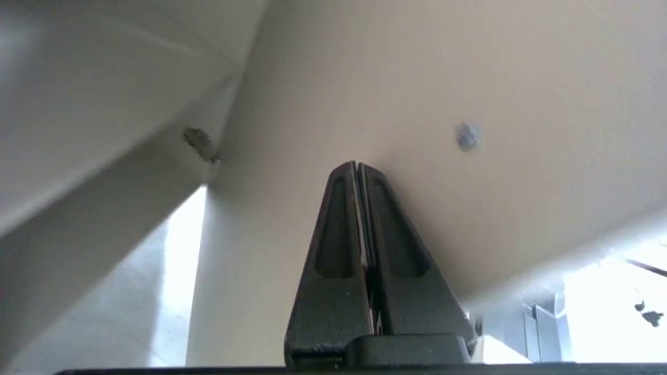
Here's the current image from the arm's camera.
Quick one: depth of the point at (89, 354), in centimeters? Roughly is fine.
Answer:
56 centimeters.
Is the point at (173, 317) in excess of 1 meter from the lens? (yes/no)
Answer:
No.
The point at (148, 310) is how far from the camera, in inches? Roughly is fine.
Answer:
25 inches.
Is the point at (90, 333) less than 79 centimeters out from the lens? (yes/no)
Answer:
Yes.
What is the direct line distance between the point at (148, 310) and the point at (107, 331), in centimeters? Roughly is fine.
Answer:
7 centimeters.
